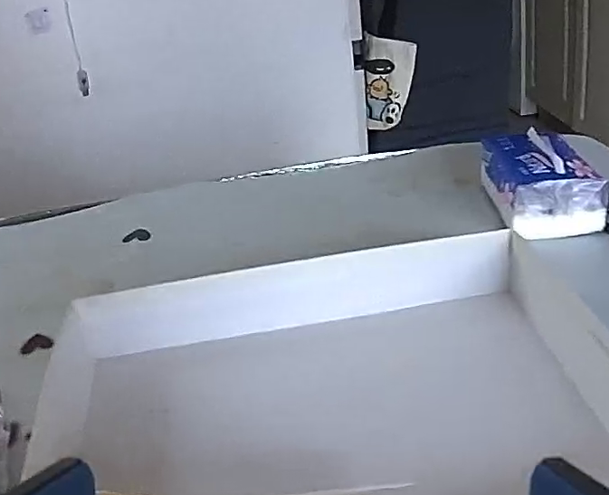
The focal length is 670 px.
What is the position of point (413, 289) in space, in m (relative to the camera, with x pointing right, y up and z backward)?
(0.077, -0.029, -0.474)

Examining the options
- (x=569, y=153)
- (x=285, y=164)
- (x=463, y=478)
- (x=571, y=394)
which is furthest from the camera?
(x=285, y=164)

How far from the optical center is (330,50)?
57.53 inches

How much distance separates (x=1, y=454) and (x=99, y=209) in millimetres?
370

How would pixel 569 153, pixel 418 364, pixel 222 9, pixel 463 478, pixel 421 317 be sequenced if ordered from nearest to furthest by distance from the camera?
1. pixel 463 478
2. pixel 418 364
3. pixel 421 317
4. pixel 569 153
5. pixel 222 9

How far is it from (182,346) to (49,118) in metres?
1.12

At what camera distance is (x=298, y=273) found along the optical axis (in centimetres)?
45.8

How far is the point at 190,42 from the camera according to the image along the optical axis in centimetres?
139.5

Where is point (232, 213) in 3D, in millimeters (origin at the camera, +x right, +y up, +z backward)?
(-70, 34, -652)

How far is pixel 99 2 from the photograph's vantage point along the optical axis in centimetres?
131.8

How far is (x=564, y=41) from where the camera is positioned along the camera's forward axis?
2.47 metres

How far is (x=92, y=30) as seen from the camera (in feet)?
4.41

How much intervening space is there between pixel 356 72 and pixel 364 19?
0.442 feet

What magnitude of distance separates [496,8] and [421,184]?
1.05 metres

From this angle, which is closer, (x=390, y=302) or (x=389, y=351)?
(x=389, y=351)

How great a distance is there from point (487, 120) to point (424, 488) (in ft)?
4.78

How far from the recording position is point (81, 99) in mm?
1408

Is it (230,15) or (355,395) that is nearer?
(355,395)

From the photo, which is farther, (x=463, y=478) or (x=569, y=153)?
(x=569, y=153)

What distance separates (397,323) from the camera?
46.5cm

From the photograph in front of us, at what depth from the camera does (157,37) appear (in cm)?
137.9

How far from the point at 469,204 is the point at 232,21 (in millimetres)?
941

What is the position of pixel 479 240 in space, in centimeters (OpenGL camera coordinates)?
(12.3, 0.6, -46.7)
